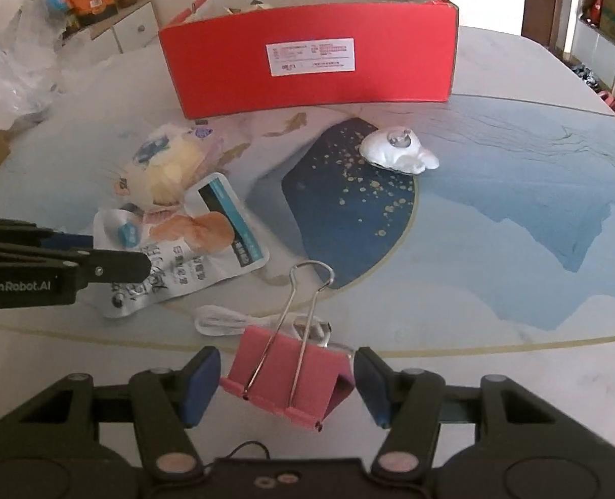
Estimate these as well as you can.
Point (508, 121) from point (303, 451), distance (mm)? 348 millimeters
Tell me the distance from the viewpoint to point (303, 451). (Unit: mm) 165 millimeters
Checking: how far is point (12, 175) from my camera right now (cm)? 38.7 centimeters
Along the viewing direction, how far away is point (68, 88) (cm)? 53.4 centimeters
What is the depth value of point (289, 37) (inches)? 12.0 inches
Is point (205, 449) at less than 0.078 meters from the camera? Nope
